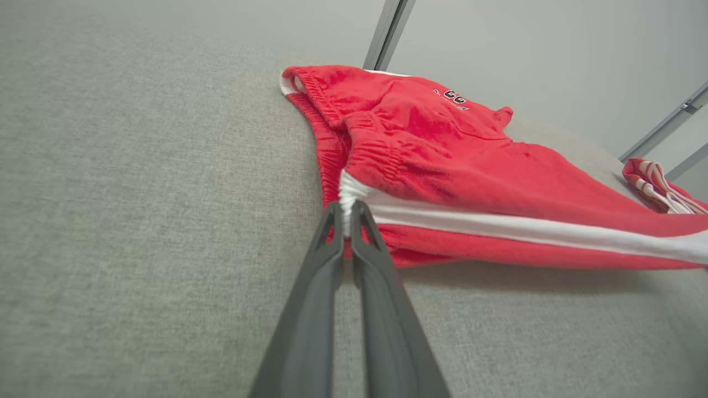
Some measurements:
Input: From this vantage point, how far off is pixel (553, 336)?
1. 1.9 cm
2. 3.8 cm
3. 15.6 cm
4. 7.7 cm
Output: 3
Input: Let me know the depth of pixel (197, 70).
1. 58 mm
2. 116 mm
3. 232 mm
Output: 3
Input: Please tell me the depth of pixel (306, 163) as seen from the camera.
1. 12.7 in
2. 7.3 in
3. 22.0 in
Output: 2
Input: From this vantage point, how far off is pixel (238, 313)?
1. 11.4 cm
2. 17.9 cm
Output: 1
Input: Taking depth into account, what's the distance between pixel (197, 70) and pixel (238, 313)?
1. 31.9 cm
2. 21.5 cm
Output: 2
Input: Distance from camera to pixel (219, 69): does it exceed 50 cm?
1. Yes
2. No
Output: 2
